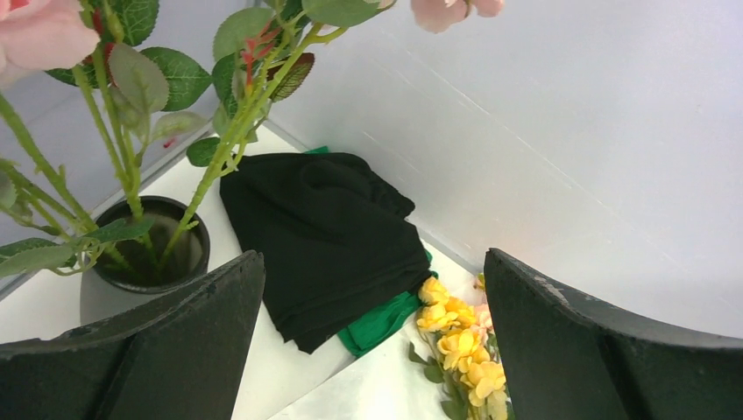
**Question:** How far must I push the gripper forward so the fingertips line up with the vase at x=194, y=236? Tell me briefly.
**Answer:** Depth-wise, along the approach, the vase at x=194, y=236 lies in front of the fingers by 79mm.

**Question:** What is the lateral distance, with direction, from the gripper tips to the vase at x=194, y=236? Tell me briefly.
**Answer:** Measured left/right from the fingertips, the vase at x=194, y=236 sits 129mm to the left.

